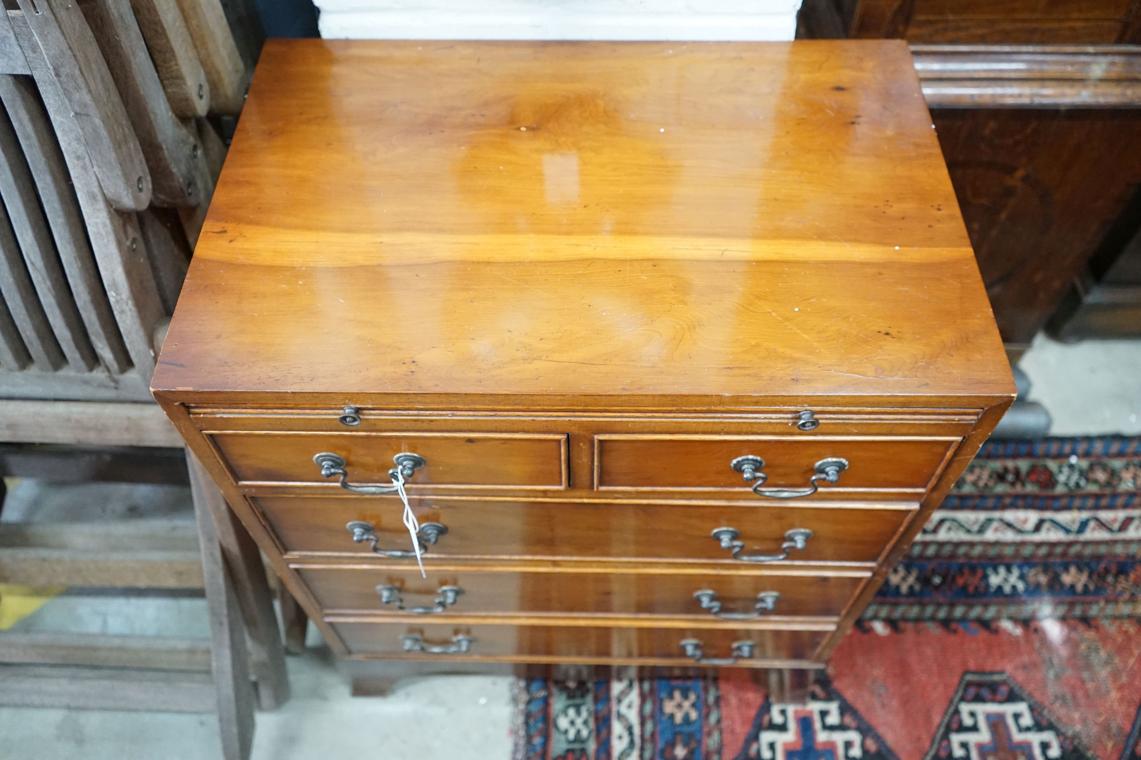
the drawer front seen at 580,529 distance from the wooden chair slat seen at 100,216	22.2 inches
the drawer front seen at 580,529 range from camera	44.4 inches
the wooden chair slat seen at 100,216 distance from lens	42.3 inches
depth reading for the spot at 912,146	42.6 inches
